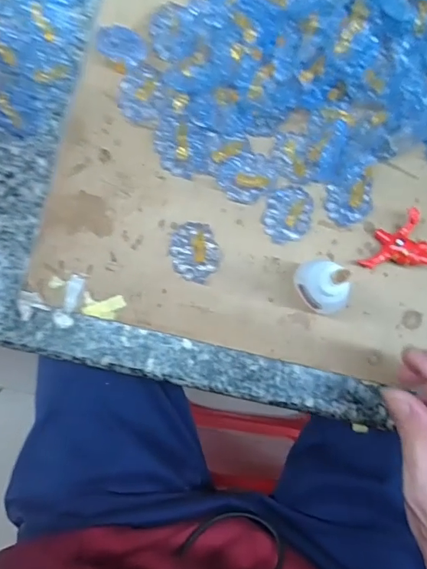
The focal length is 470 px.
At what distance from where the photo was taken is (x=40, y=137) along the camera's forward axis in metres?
0.334

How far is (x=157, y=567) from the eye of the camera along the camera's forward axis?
32.4cm

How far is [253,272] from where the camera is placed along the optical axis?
31.1 centimetres

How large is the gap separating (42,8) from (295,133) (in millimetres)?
195

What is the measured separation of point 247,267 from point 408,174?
12.6 cm

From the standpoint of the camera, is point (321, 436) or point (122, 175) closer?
point (122, 175)

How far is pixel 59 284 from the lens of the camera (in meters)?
0.313

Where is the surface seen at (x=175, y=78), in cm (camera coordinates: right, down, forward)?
(-2.5, -13.5, 32.0)

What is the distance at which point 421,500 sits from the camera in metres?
0.220

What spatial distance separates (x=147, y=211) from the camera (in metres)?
0.318

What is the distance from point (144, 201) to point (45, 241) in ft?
0.229

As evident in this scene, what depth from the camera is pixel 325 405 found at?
302 mm

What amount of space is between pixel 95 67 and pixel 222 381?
22.5cm

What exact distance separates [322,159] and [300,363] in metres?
0.134

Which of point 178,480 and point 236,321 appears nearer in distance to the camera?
point 236,321

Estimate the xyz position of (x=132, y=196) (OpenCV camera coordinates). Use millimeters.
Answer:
(-53, -58, 319)

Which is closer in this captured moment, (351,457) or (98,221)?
(98,221)

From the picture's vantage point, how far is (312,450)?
1.484 ft

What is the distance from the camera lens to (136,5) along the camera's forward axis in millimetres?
338

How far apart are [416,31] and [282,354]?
0.229 m

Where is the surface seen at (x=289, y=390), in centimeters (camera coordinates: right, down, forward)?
(5.1, 7.1, 30.4)
